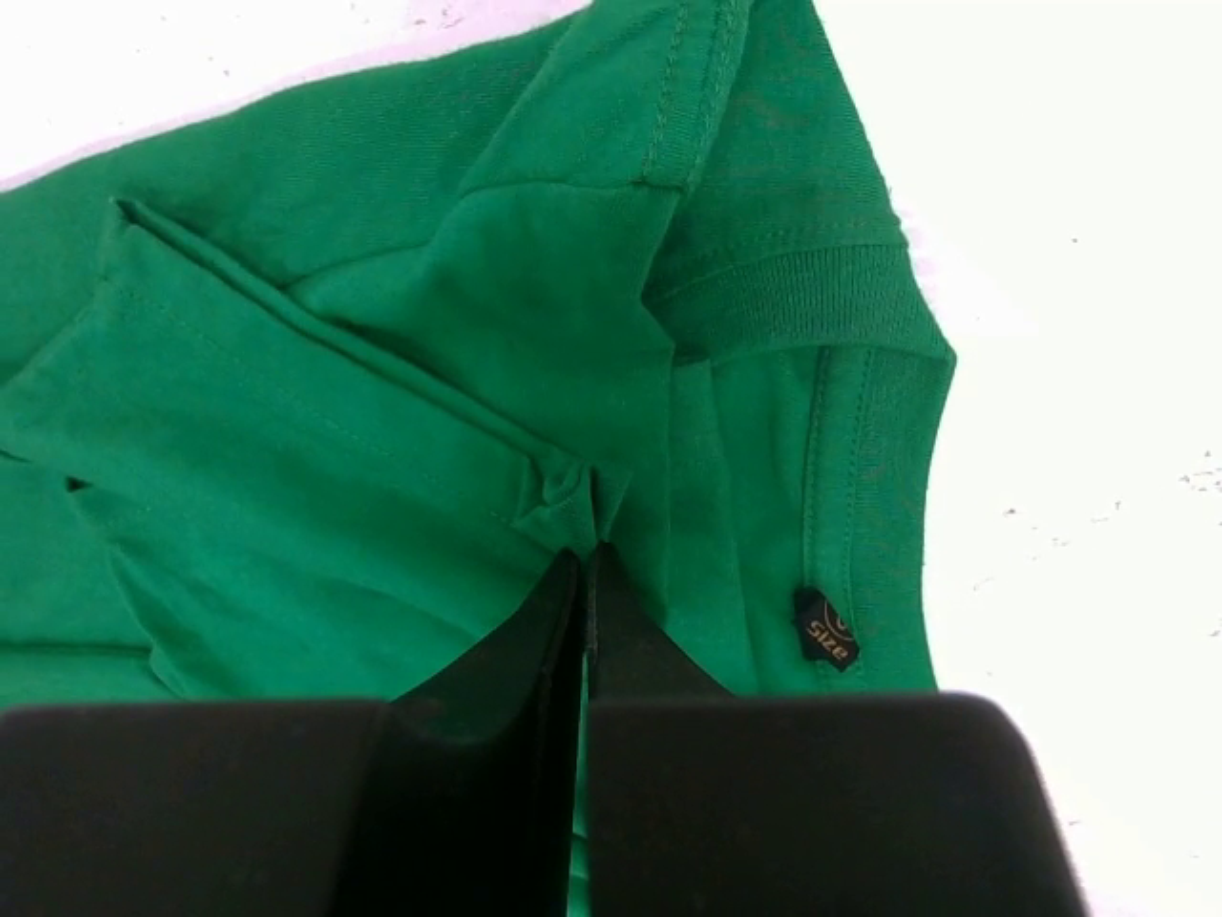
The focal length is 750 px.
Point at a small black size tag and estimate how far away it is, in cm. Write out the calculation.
Position in the image: (825, 639)
Edge pixels: (794, 598), (846, 669)
Span in the image = sqrt((846 - 794)^2 + (669 - 598)^2) = 88 px
Actual span ≈ 2.0 cm
Depth = focal length * actual span / span in the image = 750 * 2.0 / 88 = 17.0 cm
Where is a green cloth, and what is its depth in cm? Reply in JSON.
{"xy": [375, 339], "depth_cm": 17.1}
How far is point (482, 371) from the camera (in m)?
0.17
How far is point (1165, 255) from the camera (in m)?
0.14
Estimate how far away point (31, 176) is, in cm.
18.2
